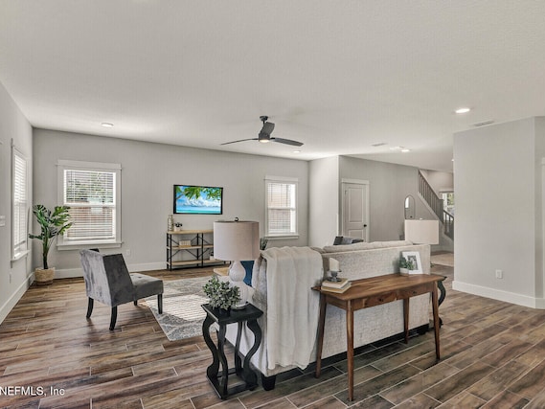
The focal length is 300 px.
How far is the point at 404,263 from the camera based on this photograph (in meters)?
2.99

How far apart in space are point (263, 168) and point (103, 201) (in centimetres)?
371

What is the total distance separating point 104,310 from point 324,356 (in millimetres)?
2930

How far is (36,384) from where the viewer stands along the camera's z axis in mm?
2260

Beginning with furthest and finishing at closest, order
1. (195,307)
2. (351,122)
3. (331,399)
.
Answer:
(351,122) → (195,307) → (331,399)

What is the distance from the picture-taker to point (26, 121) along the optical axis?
15.3ft

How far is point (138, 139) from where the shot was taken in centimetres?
604

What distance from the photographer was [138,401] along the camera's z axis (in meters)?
2.08

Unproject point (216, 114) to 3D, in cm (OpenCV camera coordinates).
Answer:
(-80, -129, 436)

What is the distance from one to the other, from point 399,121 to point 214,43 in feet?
10.7

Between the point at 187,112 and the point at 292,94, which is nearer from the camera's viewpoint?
the point at 292,94

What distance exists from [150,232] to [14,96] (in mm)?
3282

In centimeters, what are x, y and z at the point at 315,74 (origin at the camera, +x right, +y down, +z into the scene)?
(43, -130, 304)

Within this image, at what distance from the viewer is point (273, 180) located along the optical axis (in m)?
7.91

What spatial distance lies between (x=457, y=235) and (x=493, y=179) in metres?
1.02

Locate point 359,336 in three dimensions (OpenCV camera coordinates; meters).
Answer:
(0.78, 1.19, 2.76)

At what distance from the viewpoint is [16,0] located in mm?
1977

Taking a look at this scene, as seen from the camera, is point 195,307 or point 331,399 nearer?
point 331,399

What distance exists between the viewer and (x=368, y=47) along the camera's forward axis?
252 cm

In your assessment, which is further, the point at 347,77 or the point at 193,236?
the point at 193,236

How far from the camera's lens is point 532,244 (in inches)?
169

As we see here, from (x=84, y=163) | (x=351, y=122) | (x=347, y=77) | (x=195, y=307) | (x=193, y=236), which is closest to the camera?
(x=347, y=77)

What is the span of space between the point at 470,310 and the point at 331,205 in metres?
4.14
